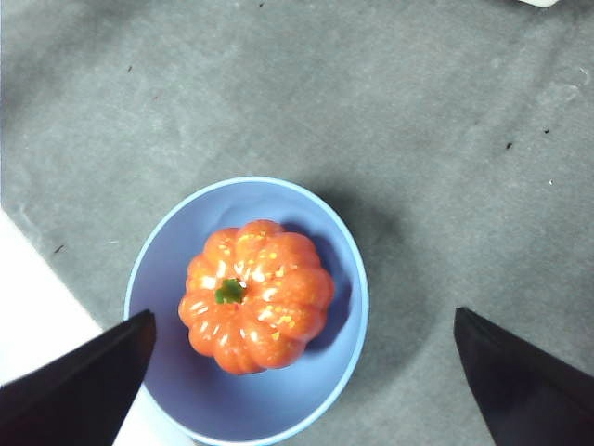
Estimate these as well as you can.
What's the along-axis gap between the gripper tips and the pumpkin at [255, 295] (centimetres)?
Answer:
For the fingertips to be even with the pumpkin at [255, 295], the arm must advance 7.6cm.
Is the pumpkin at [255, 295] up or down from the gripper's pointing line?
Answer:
To aim directly at the pumpkin at [255, 295], the end effector must shift, in its own frame, down.
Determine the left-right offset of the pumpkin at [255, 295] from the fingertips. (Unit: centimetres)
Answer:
The side-to-side move that centers the gripper on the pumpkin at [255, 295] is 2.5cm left.
